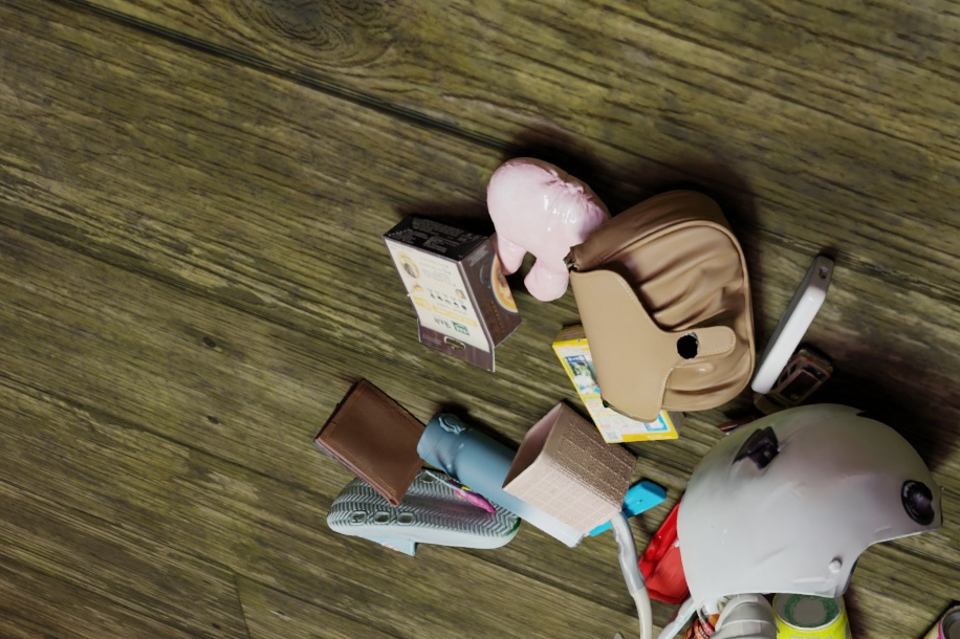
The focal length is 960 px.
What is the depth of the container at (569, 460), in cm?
104.7
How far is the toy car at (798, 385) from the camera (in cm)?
89.5
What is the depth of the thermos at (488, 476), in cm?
111.2
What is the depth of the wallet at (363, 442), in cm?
111.4
